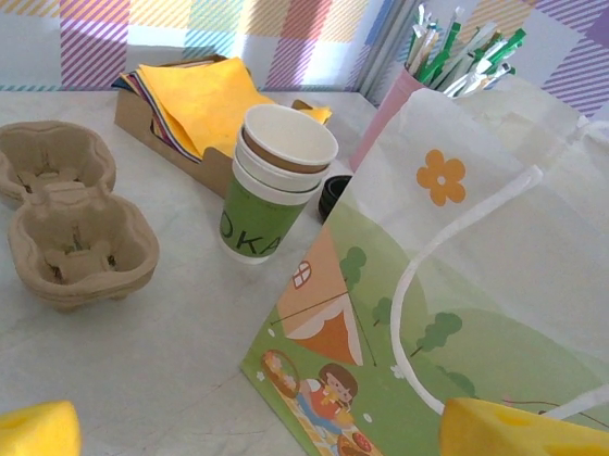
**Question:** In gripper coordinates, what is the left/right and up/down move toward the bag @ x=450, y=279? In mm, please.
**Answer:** right 93 mm and down 24 mm

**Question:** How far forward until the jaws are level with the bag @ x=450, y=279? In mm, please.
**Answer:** approx. 111 mm

